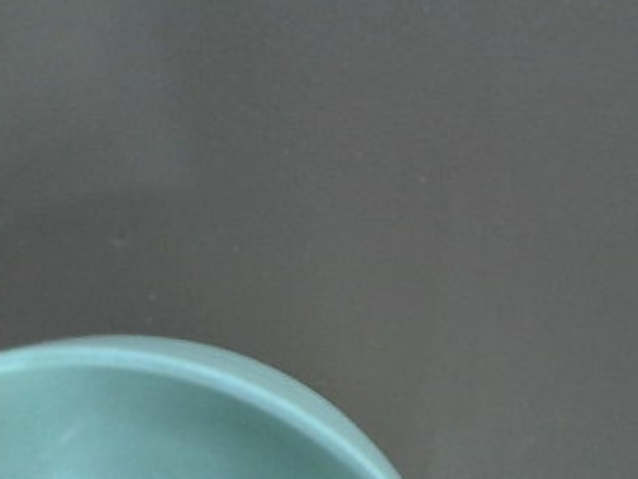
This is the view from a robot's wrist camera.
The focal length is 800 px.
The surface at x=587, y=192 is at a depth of 7 inches.
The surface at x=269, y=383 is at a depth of 7 inches.
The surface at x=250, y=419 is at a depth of 7 inches.
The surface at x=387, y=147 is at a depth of 7 inches.
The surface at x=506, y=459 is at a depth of 7 inches.
